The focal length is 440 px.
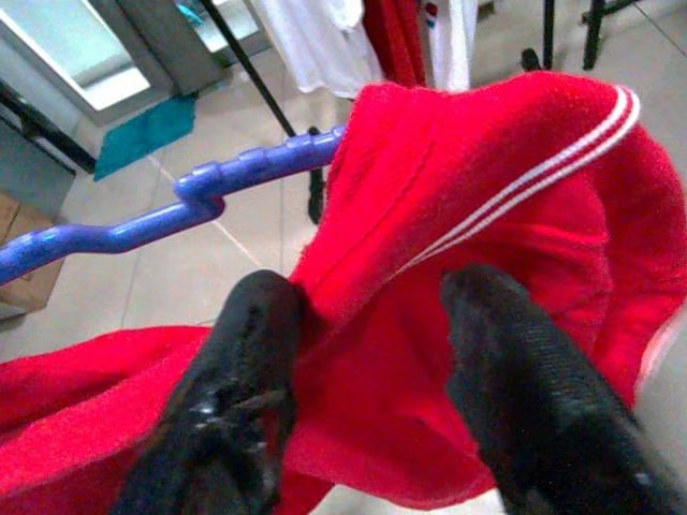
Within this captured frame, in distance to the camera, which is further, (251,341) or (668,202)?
(668,202)

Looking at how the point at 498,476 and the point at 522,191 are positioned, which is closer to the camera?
the point at 498,476

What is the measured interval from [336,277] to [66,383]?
0.11 meters

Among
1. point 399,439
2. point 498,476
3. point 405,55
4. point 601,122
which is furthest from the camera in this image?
point 405,55

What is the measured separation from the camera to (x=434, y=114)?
0.253 feet

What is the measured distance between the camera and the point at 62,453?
0.10m

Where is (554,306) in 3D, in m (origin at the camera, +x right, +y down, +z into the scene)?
(0.055, 0.015, 0.113)

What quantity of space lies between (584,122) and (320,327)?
6.5 cm

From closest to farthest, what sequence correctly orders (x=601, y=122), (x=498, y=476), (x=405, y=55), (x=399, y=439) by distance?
1. (x=498, y=476)
2. (x=601, y=122)
3. (x=399, y=439)
4. (x=405, y=55)

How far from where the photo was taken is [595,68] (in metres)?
1.06

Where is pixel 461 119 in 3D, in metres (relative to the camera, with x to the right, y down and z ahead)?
(0.020, -0.023, 0.075)

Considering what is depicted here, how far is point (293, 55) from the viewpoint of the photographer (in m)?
0.96

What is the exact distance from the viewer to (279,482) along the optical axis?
0.06 metres

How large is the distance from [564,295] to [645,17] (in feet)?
4.35

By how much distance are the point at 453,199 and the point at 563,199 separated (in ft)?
0.10

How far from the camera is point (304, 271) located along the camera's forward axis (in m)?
0.09

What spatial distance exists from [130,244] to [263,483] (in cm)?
12.1

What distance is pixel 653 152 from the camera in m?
0.10

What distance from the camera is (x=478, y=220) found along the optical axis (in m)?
0.09

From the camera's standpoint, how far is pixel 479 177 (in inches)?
3.17

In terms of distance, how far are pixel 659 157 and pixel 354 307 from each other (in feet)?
0.26

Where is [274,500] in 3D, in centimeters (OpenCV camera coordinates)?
(-1.0, 3.5, 6.1)

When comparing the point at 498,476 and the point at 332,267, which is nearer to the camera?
the point at 498,476
